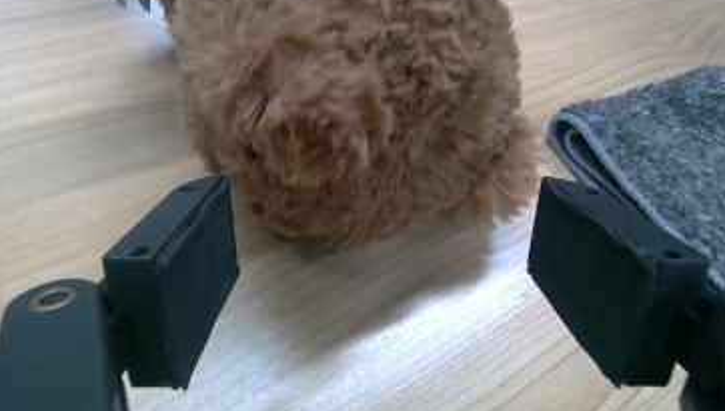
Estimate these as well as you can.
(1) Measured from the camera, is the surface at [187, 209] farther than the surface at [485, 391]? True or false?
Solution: false
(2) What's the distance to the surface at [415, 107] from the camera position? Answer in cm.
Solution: around 12.2 cm
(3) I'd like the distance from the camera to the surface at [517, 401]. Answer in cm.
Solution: around 15.6 cm
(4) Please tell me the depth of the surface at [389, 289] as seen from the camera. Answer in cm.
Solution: around 17.8 cm
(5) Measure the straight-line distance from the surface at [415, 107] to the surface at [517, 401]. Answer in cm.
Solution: around 11.1 cm
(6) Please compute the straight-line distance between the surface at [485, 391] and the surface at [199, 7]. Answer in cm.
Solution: around 15.7 cm
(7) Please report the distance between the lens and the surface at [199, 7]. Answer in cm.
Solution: around 12.1 cm
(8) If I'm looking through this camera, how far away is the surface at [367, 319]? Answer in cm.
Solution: around 16.9 cm
